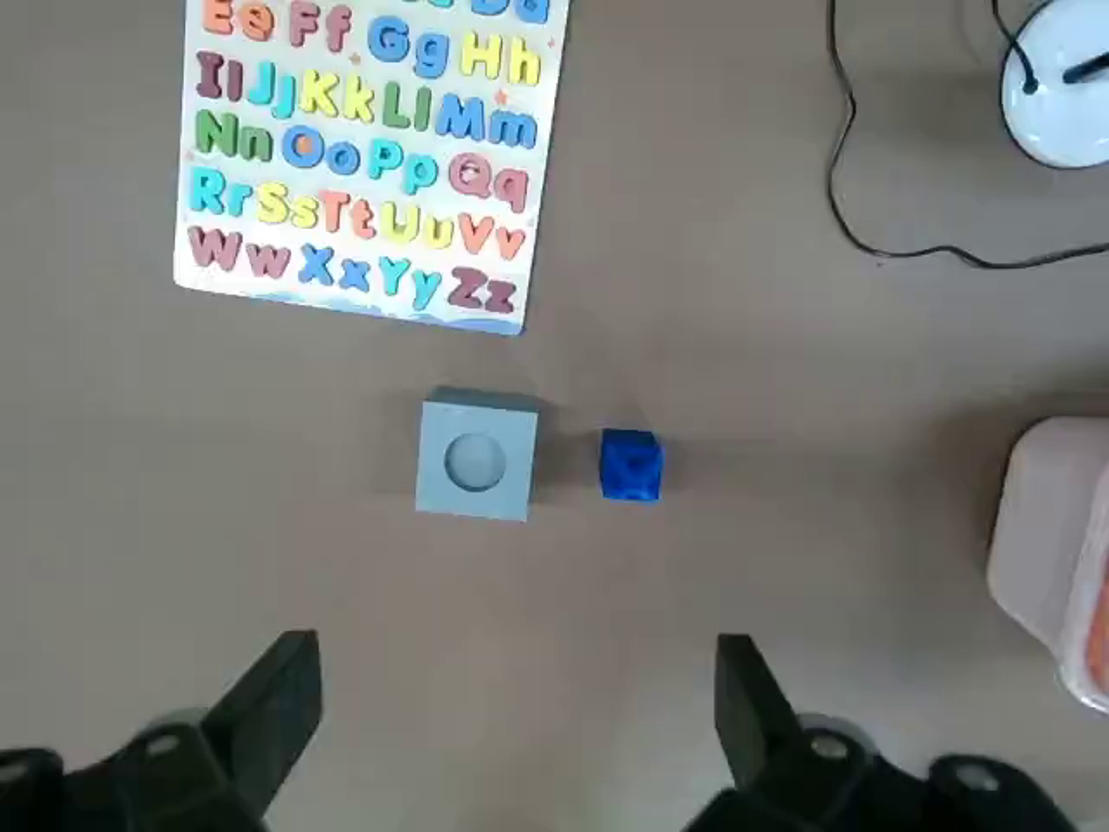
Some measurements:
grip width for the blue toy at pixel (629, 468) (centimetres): 5.5
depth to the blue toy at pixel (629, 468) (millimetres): 540
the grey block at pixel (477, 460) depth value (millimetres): 542
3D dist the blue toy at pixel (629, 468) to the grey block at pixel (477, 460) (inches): 4.8
